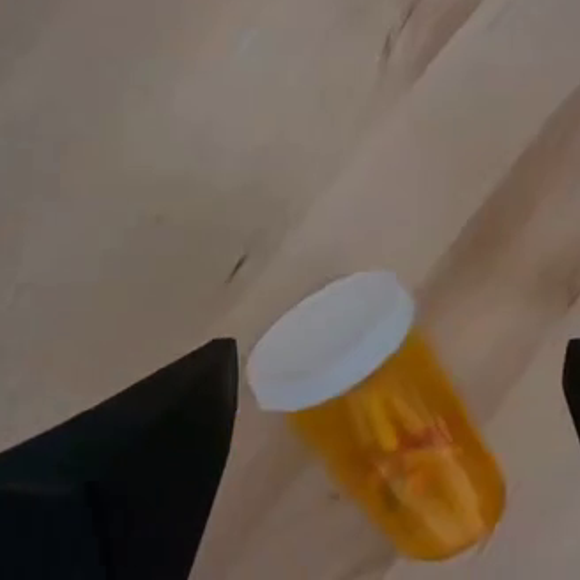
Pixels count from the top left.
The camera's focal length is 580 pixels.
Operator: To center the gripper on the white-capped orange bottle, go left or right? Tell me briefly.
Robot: I'd say left.
